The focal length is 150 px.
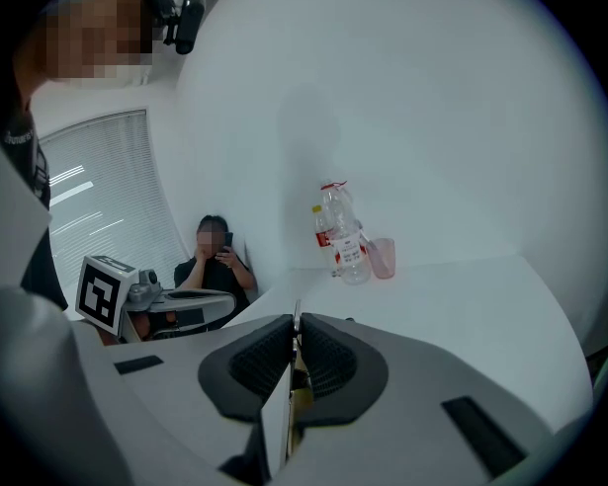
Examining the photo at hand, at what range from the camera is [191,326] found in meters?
0.139

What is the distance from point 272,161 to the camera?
18.17 inches

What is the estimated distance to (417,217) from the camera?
305 mm

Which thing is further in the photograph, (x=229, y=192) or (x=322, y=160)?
(x=229, y=192)

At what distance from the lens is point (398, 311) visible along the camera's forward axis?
25.6 centimetres

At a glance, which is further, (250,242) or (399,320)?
(250,242)

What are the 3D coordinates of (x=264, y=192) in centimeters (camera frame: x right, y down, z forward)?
(-14.8, -19.2, 53.5)

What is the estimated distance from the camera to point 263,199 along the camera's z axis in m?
0.550

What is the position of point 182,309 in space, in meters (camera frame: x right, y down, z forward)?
(-0.141, 0.079, 0.137)

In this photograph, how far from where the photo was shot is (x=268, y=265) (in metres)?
0.663

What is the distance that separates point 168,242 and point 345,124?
1268 mm

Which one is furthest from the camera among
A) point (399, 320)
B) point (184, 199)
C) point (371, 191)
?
point (184, 199)

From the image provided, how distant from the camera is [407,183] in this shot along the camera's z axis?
287 millimetres

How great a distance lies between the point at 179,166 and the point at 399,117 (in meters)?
1.263

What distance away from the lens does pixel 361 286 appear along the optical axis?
1.233 feet

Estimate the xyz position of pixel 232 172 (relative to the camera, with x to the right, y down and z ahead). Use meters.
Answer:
(-0.312, -0.311, 0.581)

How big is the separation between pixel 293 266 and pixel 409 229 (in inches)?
16.55

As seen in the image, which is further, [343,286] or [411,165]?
[343,286]

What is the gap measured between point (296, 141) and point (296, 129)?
36 millimetres

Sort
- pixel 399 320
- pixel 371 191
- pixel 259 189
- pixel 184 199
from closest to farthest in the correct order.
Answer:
pixel 399 320 → pixel 371 191 → pixel 259 189 → pixel 184 199

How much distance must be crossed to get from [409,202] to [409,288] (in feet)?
0.657

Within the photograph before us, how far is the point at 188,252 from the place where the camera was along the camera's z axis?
96.4 centimetres

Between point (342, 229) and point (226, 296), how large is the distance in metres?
0.298
